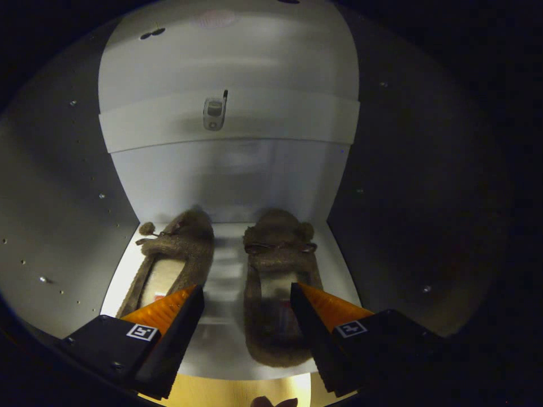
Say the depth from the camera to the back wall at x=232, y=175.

23.7 cm

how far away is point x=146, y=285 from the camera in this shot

15.1 cm

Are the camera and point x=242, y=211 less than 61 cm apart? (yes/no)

Yes

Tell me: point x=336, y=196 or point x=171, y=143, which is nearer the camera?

Point x=171, y=143

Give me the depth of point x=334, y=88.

16.7 cm

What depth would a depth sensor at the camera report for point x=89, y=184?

14.6 cm

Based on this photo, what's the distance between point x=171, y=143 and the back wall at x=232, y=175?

9.3 cm

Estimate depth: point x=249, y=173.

23.8 cm

